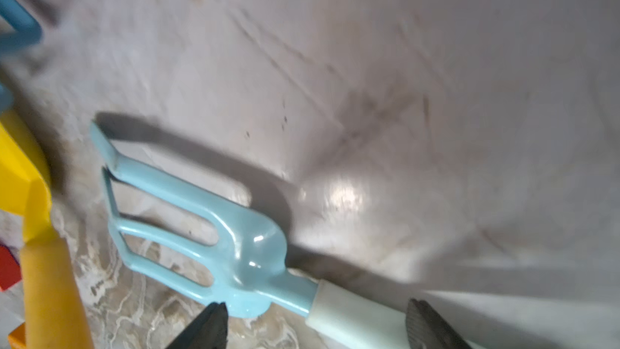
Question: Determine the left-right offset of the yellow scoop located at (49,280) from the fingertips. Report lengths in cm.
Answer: 13.8 cm left

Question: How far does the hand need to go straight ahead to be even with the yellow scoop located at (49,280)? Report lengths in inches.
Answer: Around 1.1 in

